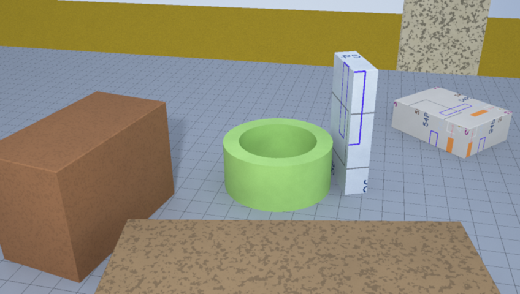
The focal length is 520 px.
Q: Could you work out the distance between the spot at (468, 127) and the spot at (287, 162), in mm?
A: 221 millimeters.
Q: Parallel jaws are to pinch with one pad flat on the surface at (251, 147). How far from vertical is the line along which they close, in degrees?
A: 90°.
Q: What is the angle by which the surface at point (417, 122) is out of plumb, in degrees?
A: 0°.
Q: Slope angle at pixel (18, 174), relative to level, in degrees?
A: 90°.
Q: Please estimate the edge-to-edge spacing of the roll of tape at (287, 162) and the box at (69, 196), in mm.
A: 50 millimeters.
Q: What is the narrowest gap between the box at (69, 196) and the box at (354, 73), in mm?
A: 163 millimeters.
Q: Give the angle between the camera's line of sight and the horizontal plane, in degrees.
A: 27°.
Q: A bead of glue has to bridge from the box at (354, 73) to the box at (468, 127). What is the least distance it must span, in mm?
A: 112 millimeters.
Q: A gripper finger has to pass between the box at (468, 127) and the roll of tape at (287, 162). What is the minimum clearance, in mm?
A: 142 millimeters.
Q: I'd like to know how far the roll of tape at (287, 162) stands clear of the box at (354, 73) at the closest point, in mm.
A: 6 millimeters.
